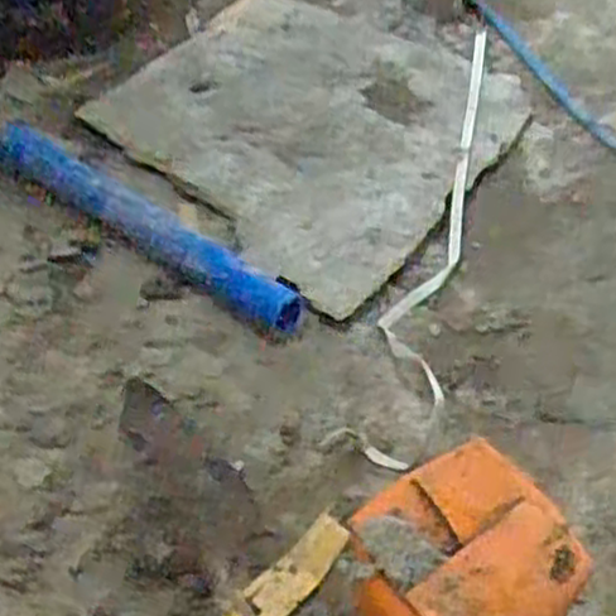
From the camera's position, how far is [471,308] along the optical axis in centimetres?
77.1

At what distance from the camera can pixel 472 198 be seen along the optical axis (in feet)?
2.744

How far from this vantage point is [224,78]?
0.946 m

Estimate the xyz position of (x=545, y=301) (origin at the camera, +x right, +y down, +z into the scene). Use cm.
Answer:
(19.0, -0.6, 78.2)

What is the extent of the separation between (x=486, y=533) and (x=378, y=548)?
0.052m

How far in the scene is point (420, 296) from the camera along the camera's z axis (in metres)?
0.769

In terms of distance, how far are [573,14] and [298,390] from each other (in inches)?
24.44

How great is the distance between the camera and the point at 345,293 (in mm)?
762

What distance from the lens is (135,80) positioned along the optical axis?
912 mm

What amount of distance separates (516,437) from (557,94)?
0.391 m

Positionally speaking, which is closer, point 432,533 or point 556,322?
point 432,533

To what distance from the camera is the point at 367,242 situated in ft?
2.599

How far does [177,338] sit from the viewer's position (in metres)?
0.728

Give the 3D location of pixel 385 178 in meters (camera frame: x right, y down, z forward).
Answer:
(0.067, -0.111, 0.850)

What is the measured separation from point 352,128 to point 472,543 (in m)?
0.527

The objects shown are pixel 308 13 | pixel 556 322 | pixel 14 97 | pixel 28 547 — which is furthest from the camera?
pixel 308 13

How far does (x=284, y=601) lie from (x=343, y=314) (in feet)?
0.797

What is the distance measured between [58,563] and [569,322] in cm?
42.0

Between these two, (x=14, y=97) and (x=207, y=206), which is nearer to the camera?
(x=207, y=206)

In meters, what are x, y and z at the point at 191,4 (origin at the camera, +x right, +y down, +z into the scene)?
(-0.118, -0.309, 1.031)

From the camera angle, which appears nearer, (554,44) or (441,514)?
(441,514)

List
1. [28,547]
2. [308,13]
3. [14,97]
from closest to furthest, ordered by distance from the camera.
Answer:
[28,547] → [14,97] → [308,13]

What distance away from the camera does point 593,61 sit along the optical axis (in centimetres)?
99.2
